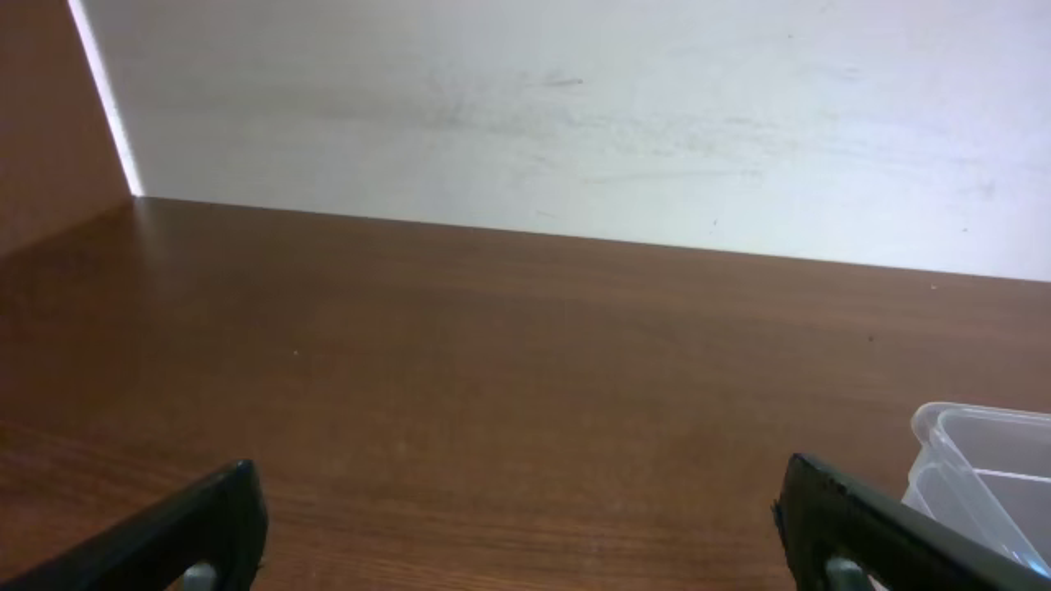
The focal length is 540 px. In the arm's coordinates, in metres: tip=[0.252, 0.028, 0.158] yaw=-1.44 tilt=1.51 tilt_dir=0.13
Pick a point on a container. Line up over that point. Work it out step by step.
Container: at (972, 486)
Going straight down, the gripper lands: below the image
Offset right in the image ≈ 0.171 m
Offset up in the image ≈ 0.070 m
Image right, in the arm's axes = (cos(yaw), sin(yaw)) = (cos(-1.44), sin(-1.44)) = (0.130, -0.991)
Image up, in the arm's axes = (-sin(yaw), cos(yaw)) = (0.991, 0.130)
Move = offset right × image right + offset up × image up = 0.171 × (0.130, -0.991) + 0.070 × (0.991, 0.130) = (0.092, -0.160) m
New position = tip + move = (0.252, 0.028) + (0.092, -0.160) = (0.344, -0.132) m
Length of the move = √(0.092² + (-0.160)²) = 0.185 m
Lined up to begin with (within 0.02 m)? 0.185 ≥ 0.02, so no
